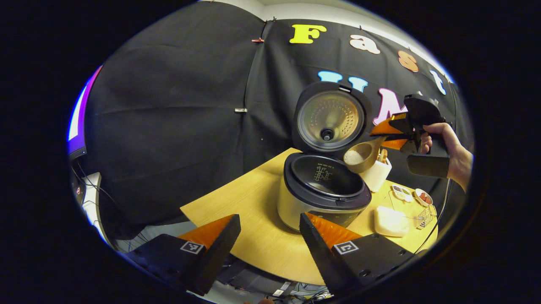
Straight-line distance, the white chopstick holder near (378, 173) to the rice cooker near (323, 194): 435 mm.
Straight-line distance, the spot at pixel (307, 147) to the wooden table near (253, 211): 273 mm.
Straight-line distance, the spot at pixel (250, 89) to the spot at pixel (333, 231): 1027 mm.
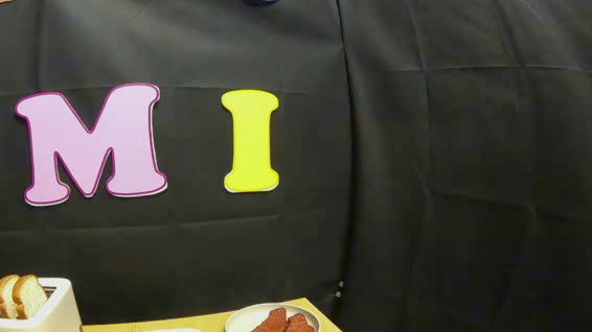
Straight-line distance, the spot at pixel (269, 268) to the toaster near (33, 327): 712 mm.
Straight-line distance, the spot at pixel (368, 36) to the spot at pixel (142, 73): 759 mm.
Straight-line distance, the spot at pixel (340, 158) to the spot at pixel (437, 266): 498 mm.
